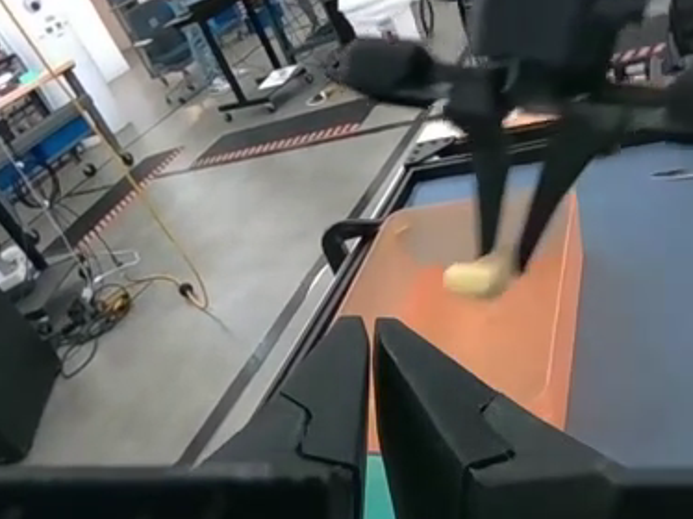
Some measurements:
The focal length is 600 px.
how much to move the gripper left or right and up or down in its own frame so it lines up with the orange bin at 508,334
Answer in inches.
It's 5.9 in to the right and 7.5 in down.

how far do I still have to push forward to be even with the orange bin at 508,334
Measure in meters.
0.345 m more.

